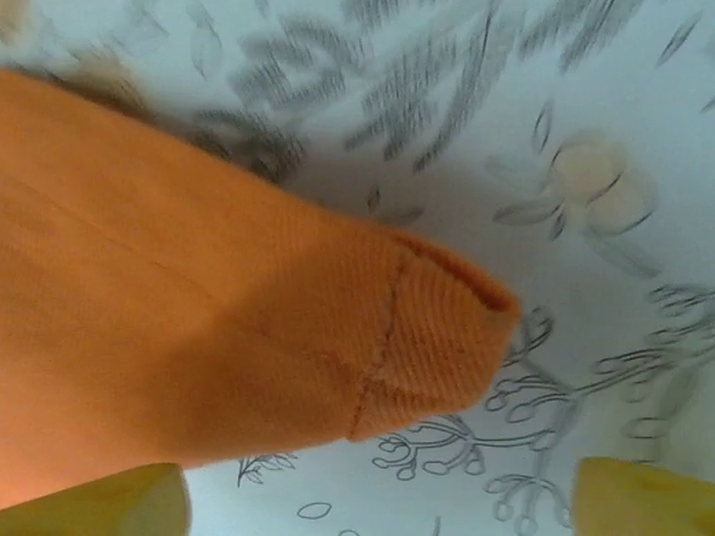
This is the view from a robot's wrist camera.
Q: the depth at point <532, 142>? Reply in plain English.
A: The camera is separated from point <532, 142> by 87 millimeters.
Q: Depth estimate for point <307, 175>, please. Reply in plain English.
A: The estimated depth of point <307, 175> from the camera is 106 millimeters.
Q: Find the real distance, not the image one, between point <382, 423> and point <307, 175>. Reply in plain English.
A: The distance of point <382, 423> from point <307, 175> is about 49 millimeters.
Q: So how far is point <324, 152> from point <535, 330>? Reply in plain English.
A: Taking depth into account, point <324, 152> and point <535, 330> are 51 millimeters apart.
Q: Point <324, 152> vs point <617, 531>, which is nearer the lens? Reply in plain English.
A: In the comparison between point <324, 152> and point <617, 531>, the closer to the camera is point <617, 531>.
